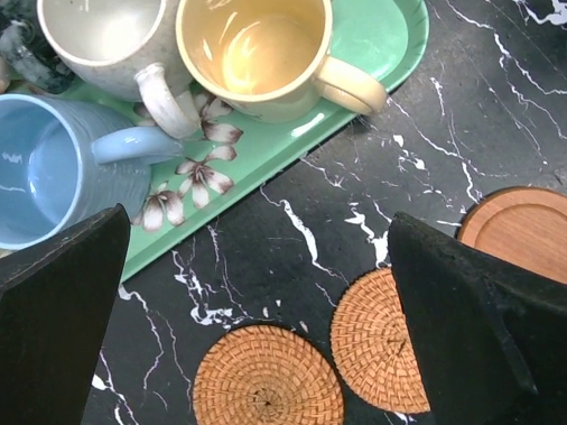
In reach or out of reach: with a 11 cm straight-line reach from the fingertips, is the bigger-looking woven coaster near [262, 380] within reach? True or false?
false
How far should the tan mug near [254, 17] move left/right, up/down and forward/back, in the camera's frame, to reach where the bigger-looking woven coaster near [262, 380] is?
right: 0.5 cm, then down: 25.2 cm, then forward: 1.4 cm
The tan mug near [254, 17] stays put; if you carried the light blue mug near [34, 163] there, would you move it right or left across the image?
right
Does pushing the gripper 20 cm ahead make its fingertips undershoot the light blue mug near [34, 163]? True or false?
false
